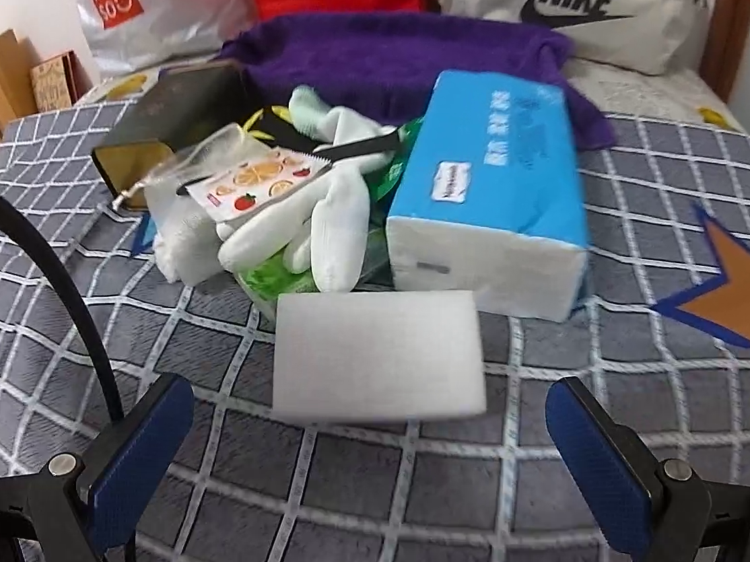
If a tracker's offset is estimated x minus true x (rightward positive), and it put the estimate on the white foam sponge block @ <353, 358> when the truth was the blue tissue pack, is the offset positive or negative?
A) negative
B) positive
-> A
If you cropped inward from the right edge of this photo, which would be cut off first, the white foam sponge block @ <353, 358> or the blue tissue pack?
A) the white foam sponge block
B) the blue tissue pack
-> B
